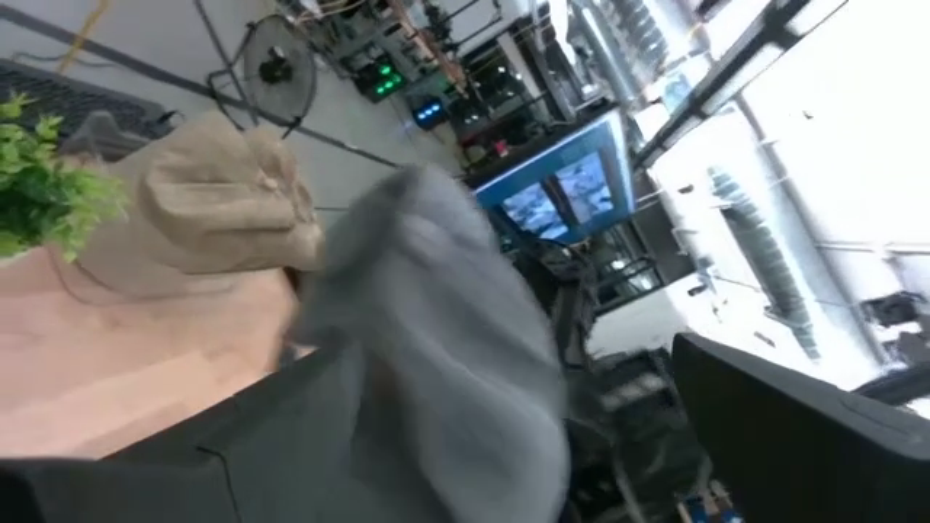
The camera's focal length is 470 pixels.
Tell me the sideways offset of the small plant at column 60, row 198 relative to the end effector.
That's 30.1cm to the left.
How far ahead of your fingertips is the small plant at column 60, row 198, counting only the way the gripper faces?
About 23.0cm.
